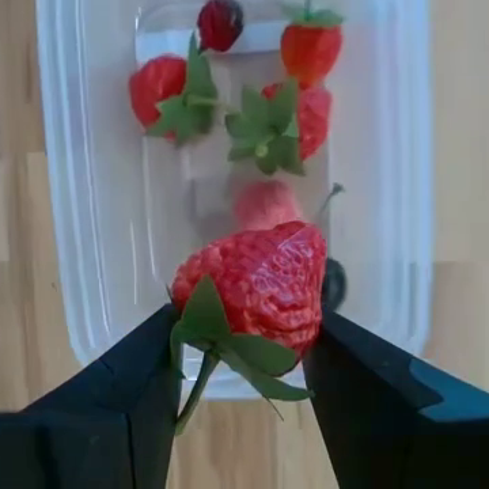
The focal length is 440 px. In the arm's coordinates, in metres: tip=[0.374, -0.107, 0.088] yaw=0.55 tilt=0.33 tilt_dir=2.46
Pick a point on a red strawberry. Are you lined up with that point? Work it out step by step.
Red strawberry: pixel (257, 284)
Spot straight below the gripper: (248, 321)
Offset right in the image ≈ 0.002 m
Offset up in the image ≈ 0.013 m
Image right, in the arm's axes = (cos(yaw), sin(yaw)) = (cos(0.55), sin(0.55)) = (0.853, 0.523)
Image up, in the arm's axes = (-sin(yaw), cos(yaw)) = (-0.523, 0.853)
Move = offset right * image right + offset up * image up = 0.002 * (0.853, 0.523) + 0.013 * (-0.523, 0.853) = (-0.005, 0.012) m
Goal = tip + move = (0.374, -0.107) + (-0.005, 0.012) = (0.369, -0.095) m
Distance to move = sqrt((-0.005)^2 + 0.012^2) = 0.013 m
Lined up (within 0.02 m)? 0.013 < 0.02, so yes
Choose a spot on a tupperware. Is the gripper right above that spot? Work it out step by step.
Tupperware: pixel (230, 190)
Spot straight below the gripper: (248, 321)
Offset right in the image ≈ -0.010 m
Offset up in the image ≈ 0.038 m
Image right, in the arm's axes = (cos(yaw), sin(yaw)) = (cos(0.55), sin(0.55)) = (0.853, 0.523)
Image up, in the arm's axes = (-sin(yaw), cos(yaw)) = (-0.523, 0.853)
Move = offset right * image right + offset up * image up = -0.010 * (0.853, 0.523) + 0.038 * (-0.523, 0.853) = (-0.028, 0.027) m
Goal = tip + move = (0.374, -0.107) + (-0.028, 0.027) = (0.346, -0.080) m
Distance to move = sqrt((-0.028)^2 + 0.027^2) = 0.039 m
Lined up (within 0.02 m)? 0.039 >= 0.02, so no
